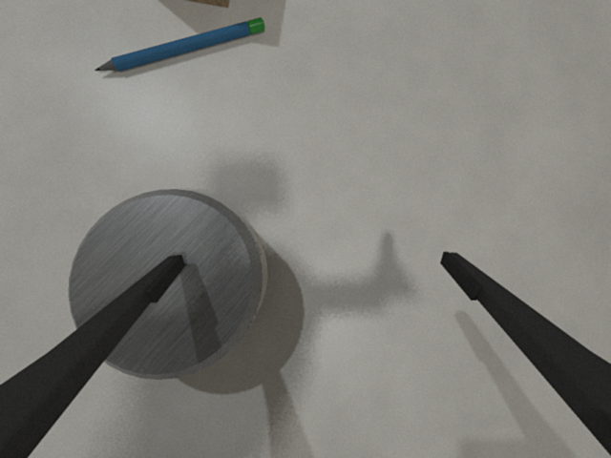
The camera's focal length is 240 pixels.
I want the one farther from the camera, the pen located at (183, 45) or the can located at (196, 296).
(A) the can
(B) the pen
B

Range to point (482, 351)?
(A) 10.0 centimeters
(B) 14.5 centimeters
B

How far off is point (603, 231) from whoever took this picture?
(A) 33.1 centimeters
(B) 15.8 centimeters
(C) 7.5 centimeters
B

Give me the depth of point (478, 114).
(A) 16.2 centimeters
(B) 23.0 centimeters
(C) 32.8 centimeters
A

